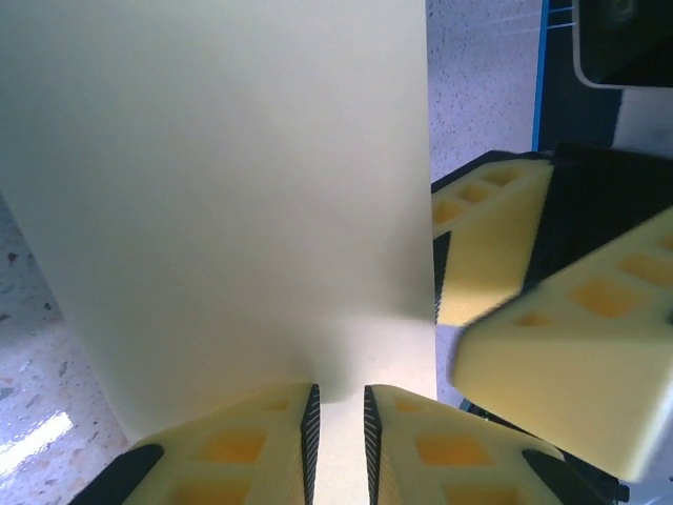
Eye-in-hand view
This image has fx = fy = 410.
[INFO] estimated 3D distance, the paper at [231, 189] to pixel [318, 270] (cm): 2.7
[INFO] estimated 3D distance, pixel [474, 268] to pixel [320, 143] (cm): 6.0
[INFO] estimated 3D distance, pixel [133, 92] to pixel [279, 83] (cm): 2.6
